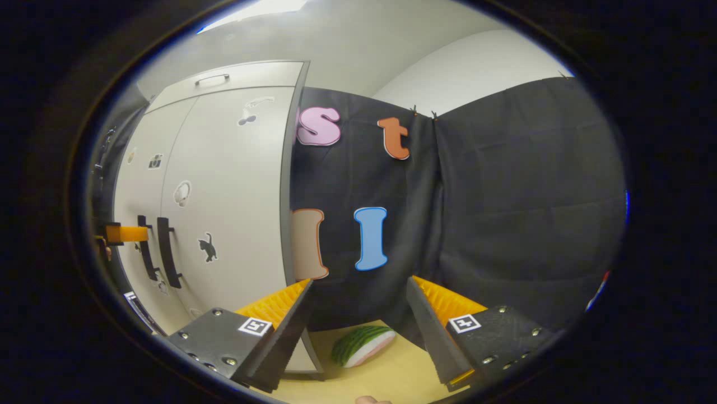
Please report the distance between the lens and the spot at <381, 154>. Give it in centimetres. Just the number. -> 79.6
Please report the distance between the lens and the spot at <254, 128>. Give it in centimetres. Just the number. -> 26.7
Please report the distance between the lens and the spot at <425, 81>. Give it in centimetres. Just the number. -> 112.5
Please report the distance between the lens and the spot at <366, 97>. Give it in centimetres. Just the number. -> 80.2
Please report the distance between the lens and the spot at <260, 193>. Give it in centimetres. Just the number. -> 26.4
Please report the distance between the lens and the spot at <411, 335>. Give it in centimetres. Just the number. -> 85.7
